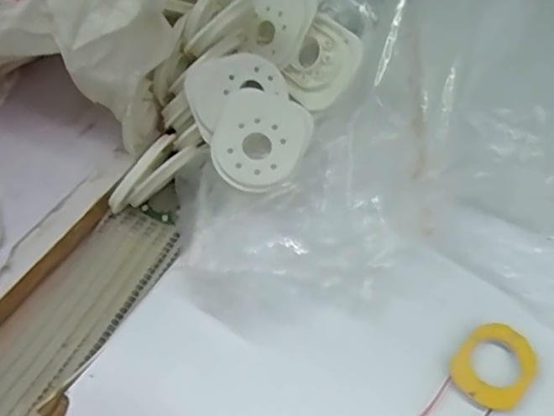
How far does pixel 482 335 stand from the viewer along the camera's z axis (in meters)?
0.25

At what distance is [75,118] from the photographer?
36.2 centimetres

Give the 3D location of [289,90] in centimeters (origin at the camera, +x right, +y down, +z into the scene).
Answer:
(0.7, -6.8, 31.9)

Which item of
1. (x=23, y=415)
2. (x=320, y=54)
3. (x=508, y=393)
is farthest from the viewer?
(x=320, y=54)

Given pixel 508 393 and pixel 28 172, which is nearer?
pixel 508 393

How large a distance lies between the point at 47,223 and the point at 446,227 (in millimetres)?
225

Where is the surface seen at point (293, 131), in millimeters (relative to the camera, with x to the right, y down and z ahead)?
(9, -41, 292)

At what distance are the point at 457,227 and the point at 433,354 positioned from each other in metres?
0.07

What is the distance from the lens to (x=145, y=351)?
26.1 centimetres

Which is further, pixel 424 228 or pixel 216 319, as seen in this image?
pixel 424 228

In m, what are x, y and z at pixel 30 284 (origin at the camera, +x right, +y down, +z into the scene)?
(-0.139, 0.043, 0.312)

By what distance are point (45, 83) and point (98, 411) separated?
229 mm

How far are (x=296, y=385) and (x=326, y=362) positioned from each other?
0.68 inches

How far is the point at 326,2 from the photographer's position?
352 mm

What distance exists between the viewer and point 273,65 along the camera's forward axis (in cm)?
32.0

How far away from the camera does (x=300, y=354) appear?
10.03 inches

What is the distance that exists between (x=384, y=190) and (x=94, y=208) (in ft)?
0.56

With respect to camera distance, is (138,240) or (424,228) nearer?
(424,228)

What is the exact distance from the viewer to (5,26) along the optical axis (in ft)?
0.90

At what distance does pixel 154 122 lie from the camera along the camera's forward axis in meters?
0.34

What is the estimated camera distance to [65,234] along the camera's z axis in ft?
1.05

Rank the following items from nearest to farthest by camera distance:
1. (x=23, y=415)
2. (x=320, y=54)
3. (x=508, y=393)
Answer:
(x=508, y=393), (x=23, y=415), (x=320, y=54)

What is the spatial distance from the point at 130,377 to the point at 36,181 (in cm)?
14.7
